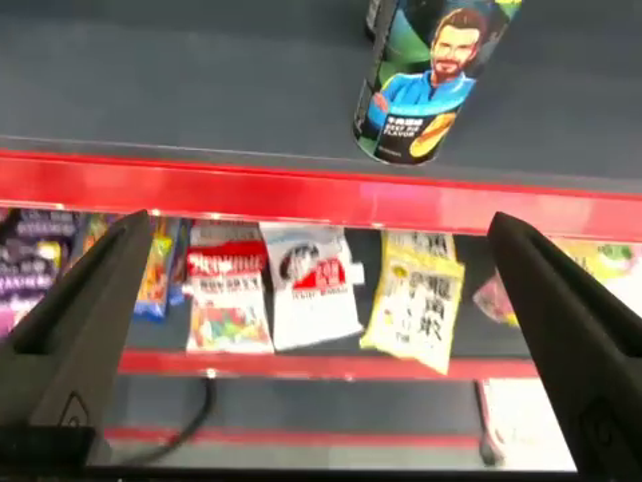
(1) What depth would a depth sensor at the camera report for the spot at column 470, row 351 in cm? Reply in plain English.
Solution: Roughly 73 centimetres from the viewpoint.
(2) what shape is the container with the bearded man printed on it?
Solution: a cylinder
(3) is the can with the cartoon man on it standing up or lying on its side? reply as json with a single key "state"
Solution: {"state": "standing up"}
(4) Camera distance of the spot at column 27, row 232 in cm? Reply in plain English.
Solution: Estimated at 69 centimetres.
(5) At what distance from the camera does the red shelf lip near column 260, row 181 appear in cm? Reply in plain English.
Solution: Depth: 31 centimetres.
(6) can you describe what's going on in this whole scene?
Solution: a dark two-fingered gripper is reaching toward store-style shelves with red front edges. a printed container with a cartoon bearded man stands on the upper shelf, and a row of colorful snack packets sits on the shelf below. farther down there are more red edges and a dark cable.
